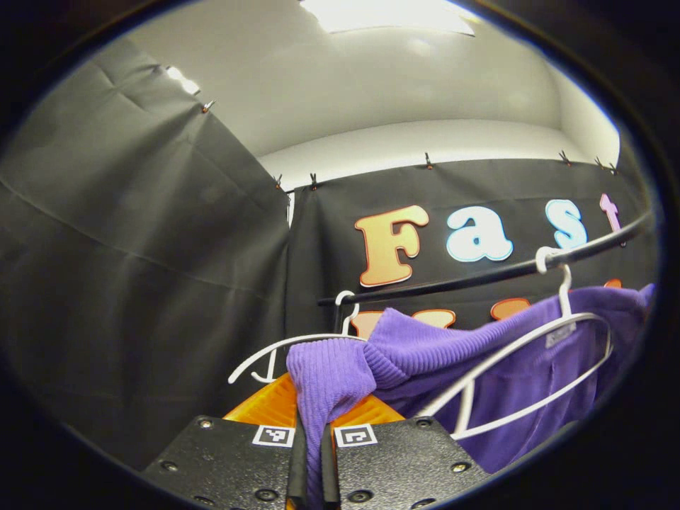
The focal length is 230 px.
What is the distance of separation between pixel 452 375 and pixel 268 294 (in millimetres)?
705

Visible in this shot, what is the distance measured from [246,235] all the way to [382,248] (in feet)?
1.497

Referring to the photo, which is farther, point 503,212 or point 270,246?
point 270,246

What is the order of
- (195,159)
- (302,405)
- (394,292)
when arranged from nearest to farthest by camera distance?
(302,405) < (394,292) < (195,159)

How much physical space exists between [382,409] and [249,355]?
25.36 inches

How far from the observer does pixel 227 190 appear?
63.7 cm

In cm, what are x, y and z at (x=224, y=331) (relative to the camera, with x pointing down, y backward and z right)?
(24.2, -53.2, -31.4)

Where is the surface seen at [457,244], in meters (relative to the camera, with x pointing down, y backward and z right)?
(-0.036, -0.628, 0.363)

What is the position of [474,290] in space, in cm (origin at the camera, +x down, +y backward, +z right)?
(11.0, -54.9, 38.2)

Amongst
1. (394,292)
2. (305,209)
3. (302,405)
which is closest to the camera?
(302,405)

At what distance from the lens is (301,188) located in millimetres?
1042

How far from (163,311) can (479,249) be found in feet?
2.805

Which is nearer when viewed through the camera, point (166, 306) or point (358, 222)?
point (166, 306)

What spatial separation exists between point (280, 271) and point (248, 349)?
358 mm

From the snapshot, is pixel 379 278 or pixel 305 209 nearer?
pixel 379 278

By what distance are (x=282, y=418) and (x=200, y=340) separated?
526mm

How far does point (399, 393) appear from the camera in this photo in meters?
0.121

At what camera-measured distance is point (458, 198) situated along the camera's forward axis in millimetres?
685

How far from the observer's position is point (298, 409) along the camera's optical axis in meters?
0.081

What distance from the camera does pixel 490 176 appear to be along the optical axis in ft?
2.166

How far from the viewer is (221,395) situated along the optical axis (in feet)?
1.439

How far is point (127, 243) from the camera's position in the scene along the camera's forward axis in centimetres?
30.7

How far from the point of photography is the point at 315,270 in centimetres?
83.5
